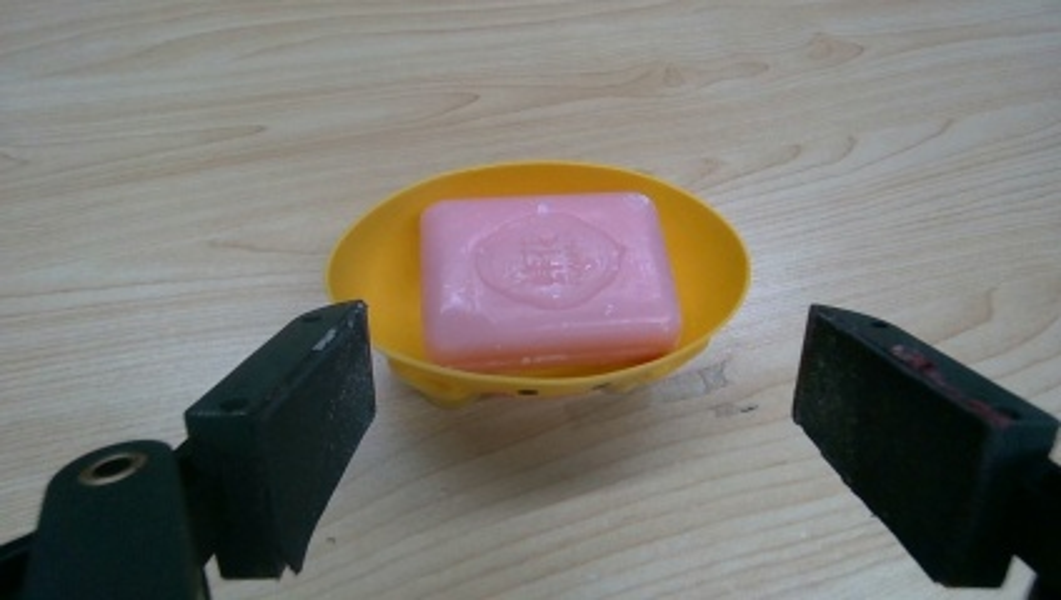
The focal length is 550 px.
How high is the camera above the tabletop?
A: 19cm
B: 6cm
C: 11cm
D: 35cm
A
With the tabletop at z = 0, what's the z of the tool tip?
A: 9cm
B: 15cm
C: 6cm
A
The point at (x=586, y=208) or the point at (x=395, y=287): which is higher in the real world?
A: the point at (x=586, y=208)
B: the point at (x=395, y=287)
A
